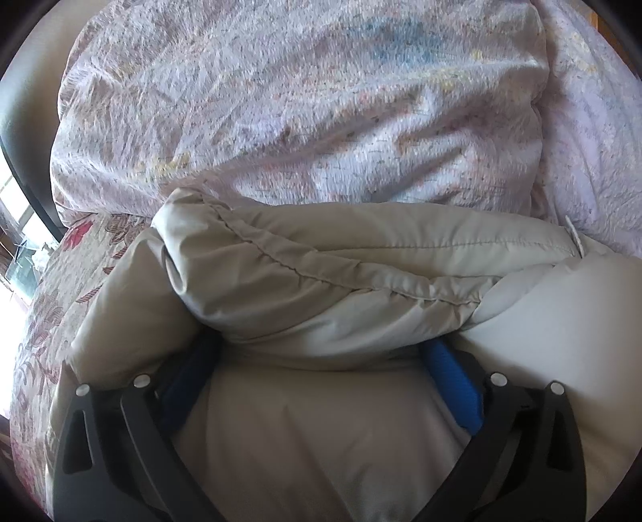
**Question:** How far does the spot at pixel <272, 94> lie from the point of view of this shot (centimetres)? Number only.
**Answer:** 13.6

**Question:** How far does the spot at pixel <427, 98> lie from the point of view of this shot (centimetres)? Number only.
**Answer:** 10.9

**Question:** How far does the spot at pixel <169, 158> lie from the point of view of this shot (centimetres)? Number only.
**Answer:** 14.7

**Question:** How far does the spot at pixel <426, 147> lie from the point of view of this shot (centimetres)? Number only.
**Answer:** 12.6

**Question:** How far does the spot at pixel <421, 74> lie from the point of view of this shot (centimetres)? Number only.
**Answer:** 10.8

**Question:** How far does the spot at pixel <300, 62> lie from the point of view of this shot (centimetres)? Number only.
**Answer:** 12.4

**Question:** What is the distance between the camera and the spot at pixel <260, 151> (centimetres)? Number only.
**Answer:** 14.2

